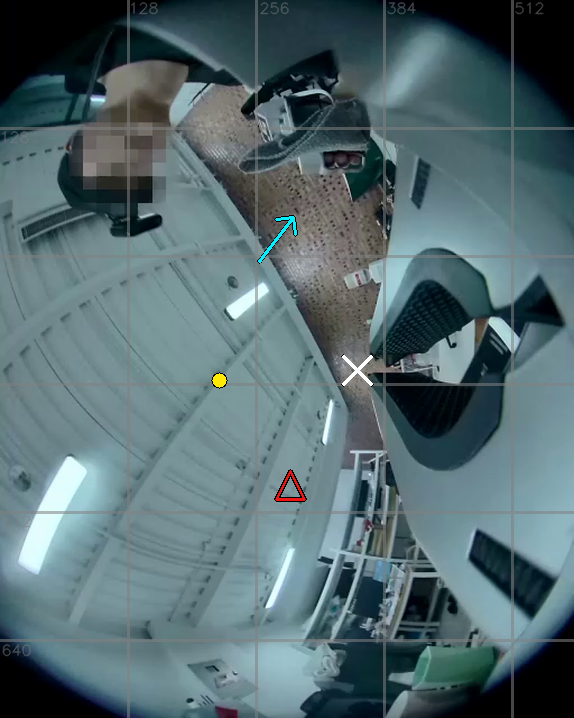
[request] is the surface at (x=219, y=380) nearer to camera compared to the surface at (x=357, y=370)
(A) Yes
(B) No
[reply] (A) Yes
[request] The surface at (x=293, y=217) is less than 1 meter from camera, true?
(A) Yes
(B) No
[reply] (B) No
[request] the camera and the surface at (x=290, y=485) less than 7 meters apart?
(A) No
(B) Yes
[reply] (B) Yes
